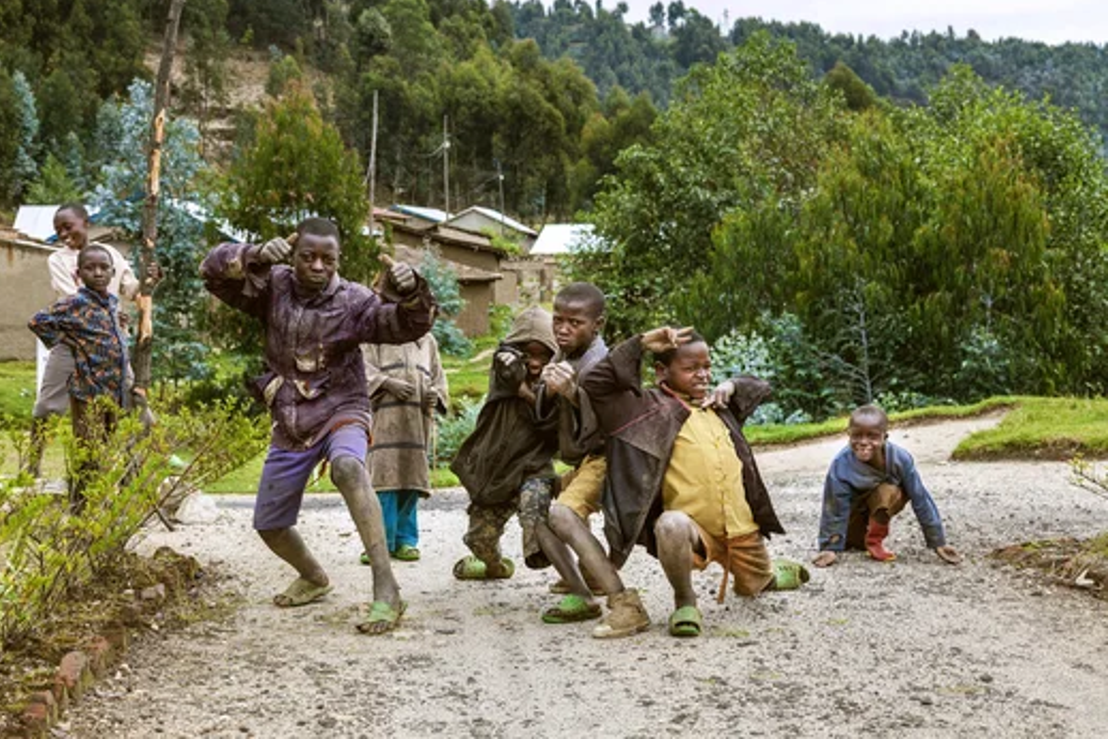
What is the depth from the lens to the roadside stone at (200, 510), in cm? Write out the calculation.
Edges: (175, 513), (220, 513)
True size parallel to the image plane ≈ 32.6 cm
Size in the image = 220 − 175 = 45 px
Focal length ≈ 1340 px
Depth = focal length × true size / size in the image = 1340 × 32.6 / 45 = 970.8 cm
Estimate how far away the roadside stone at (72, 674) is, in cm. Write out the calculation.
Edges: (80, 650), (63, 698)
True size parallel to the image plane ≈ 18.9 cm
Size in the image = √((80 − 63)² + (698 − 650)²) = 51 px
Depth = focal length × true size / size in the image = 1340 × 18.9 / 51 = 496.6 cm
